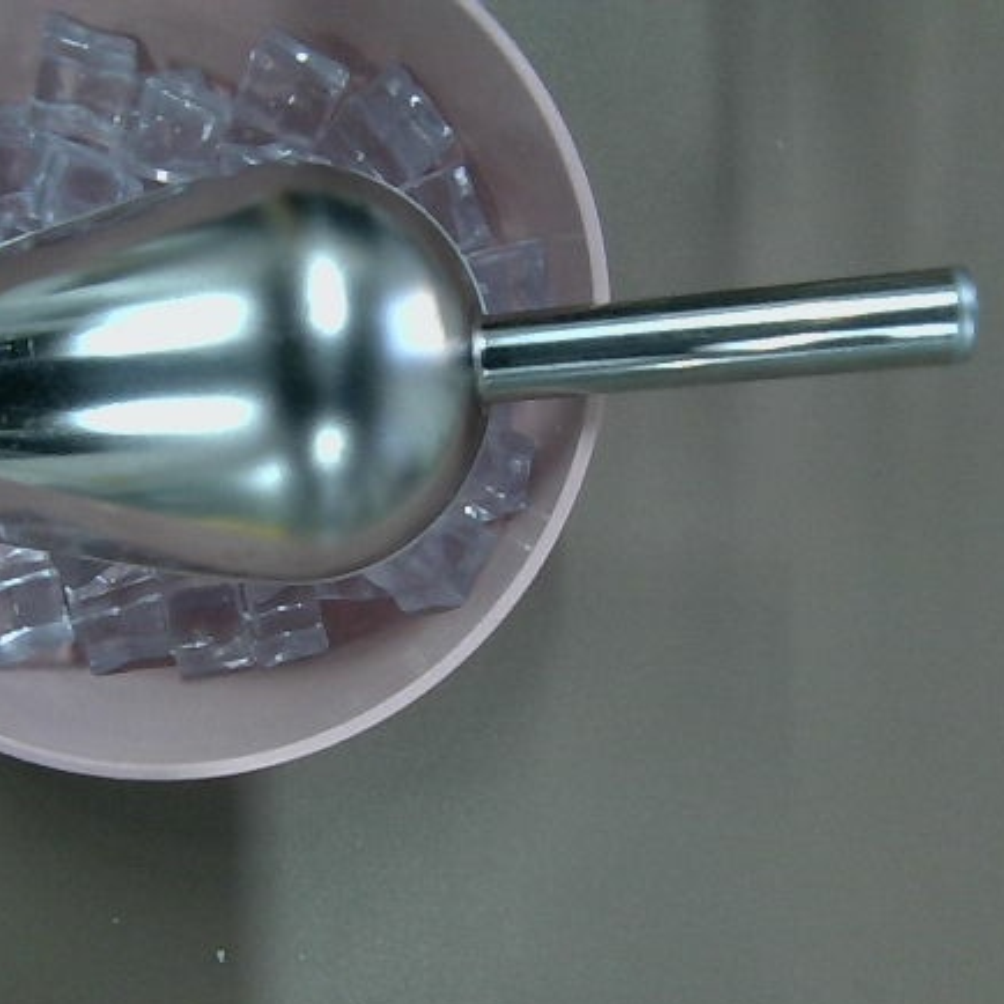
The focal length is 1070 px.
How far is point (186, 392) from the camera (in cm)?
22.6
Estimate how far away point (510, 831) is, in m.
0.338
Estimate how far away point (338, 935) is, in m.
0.340
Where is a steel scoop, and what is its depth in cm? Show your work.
Position in the image: (234, 375)
Edge pixels: (375, 561), (424, 213)
Span in pixels = √((424 - 375)² + (561 - 213)²) = 351 px
True span ≈ 7.7 cm
Distance = focal length × true span / span in pixels = 1070 × 7.7 / 351 = 23.5 cm
